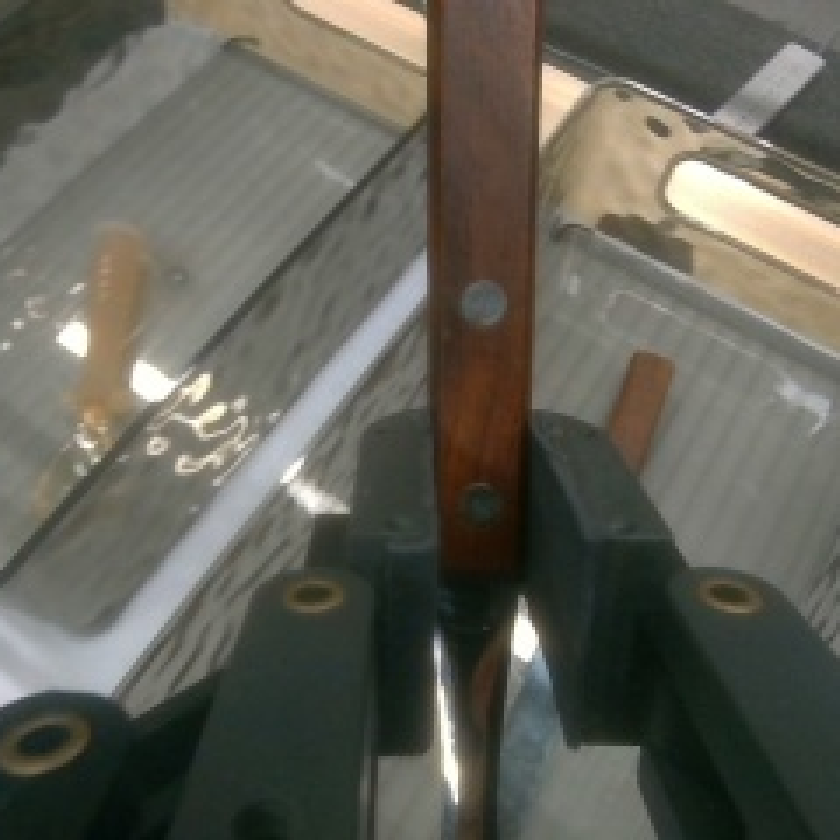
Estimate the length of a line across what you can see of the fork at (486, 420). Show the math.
True span: about 1.1 cm
Edges: (435, 420), (526, 420)
Span in the image = 526 - 435 = 91 px
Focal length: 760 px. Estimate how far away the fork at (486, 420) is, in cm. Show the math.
Distance = focal length * true span / span in the image = 760 * 1.1 / 91 = 9.2 cm
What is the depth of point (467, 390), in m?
0.09
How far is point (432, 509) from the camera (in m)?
0.08
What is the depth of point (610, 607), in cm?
7.2
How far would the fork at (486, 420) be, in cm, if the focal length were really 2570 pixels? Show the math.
Distance = focal length * true span / span in the image = 2570 * 1.1 / 91 = 31.1 cm
